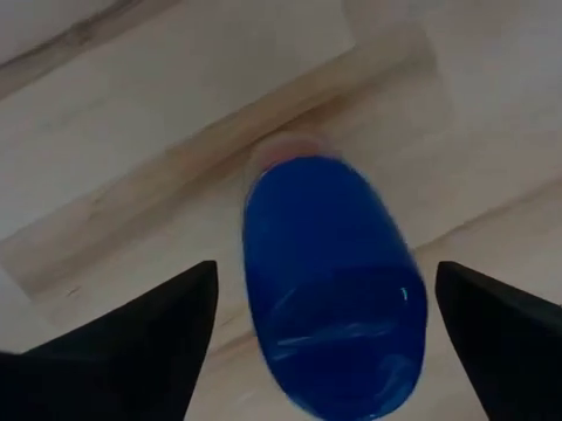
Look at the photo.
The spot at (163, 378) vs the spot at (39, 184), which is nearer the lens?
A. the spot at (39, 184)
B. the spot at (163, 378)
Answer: B.
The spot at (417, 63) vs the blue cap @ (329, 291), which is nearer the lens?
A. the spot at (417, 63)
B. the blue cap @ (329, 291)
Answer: B.
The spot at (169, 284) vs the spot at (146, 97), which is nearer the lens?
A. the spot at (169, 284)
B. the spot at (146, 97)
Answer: A.
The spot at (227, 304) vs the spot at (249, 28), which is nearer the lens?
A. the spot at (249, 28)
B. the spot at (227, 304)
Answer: A.
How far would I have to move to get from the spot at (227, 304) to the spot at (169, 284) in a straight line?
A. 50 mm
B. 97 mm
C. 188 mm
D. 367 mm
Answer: B.
